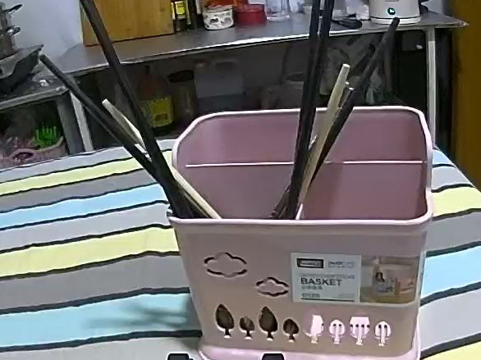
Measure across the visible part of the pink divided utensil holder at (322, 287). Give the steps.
Real span: about 13.6 cm
Opposite edges: (177, 241), (424, 241)
Span in pixels = 424 - 177 = 247 px
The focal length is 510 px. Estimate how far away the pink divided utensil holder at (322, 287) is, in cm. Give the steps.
Distance from the camera = focal length * real span / span in pixels = 510 * 13.6 / 247 = 28.1 cm
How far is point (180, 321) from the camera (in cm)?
37.4
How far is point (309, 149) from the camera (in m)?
0.271
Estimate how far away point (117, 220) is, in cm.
52.1
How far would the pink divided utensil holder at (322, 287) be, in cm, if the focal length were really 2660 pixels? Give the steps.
Distance from the camera = focal length * real span / span in pixels = 2660 * 13.6 / 247 = 146.5 cm
